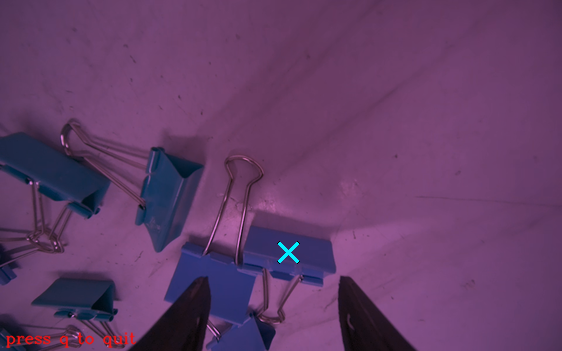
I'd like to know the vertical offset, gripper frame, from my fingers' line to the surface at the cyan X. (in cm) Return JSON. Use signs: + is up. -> {"up_cm": 0.5}
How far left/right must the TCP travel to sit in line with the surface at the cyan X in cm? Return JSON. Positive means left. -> {"left_cm": -0.7}
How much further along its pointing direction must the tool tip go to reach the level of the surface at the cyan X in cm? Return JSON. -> {"value_cm": 1.6}
